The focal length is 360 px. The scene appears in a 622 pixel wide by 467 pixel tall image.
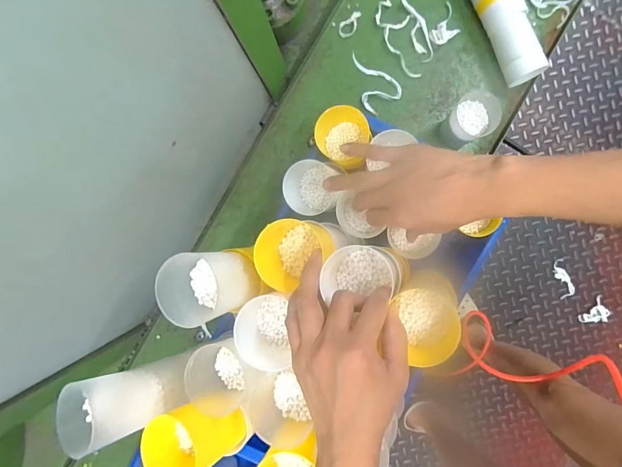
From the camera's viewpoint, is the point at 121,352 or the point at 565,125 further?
the point at 565,125

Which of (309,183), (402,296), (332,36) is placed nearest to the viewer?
(402,296)

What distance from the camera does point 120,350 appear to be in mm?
553

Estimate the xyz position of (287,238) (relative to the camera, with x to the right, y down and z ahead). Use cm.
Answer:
(-2.2, 0.5, 36.8)

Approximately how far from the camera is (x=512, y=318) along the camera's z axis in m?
0.96

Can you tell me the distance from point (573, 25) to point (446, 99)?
0.72m

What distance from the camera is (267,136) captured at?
59.7cm

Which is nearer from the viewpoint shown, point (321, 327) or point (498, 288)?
point (321, 327)

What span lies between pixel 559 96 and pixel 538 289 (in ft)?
1.77

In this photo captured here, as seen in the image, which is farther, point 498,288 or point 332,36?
point 498,288

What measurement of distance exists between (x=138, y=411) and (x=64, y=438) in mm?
59

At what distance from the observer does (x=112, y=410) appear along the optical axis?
0.35m

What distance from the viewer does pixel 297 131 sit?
595mm

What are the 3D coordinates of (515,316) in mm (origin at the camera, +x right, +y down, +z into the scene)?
(574, 233, 955)

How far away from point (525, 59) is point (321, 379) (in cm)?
56.3

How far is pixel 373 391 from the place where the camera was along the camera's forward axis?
25.7 centimetres

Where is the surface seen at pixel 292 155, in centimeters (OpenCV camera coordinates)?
(-2.7, -12.7, 59.8)

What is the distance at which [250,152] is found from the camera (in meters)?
0.60

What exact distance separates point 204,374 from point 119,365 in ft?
0.94

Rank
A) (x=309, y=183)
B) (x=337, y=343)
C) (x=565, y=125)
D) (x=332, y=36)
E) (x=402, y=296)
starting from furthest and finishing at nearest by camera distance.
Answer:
(x=565, y=125) → (x=332, y=36) → (x=309, y=183) → (x=402, y=296) → (x=337, y=343)

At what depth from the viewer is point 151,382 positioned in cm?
37.1

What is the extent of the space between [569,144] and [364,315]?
97.9 centimetres

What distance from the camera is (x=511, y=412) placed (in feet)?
3.14
